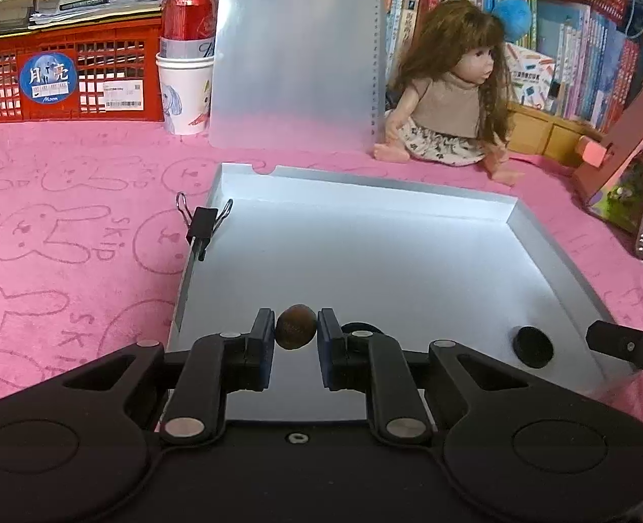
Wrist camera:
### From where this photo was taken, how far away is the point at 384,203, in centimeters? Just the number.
33.8

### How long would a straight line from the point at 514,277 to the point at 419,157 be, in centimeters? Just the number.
22.8

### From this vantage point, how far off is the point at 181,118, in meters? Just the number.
0.411

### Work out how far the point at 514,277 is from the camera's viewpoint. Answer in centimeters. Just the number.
30.2

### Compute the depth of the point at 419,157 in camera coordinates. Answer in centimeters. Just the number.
46.8

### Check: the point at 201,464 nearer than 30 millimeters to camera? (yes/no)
no

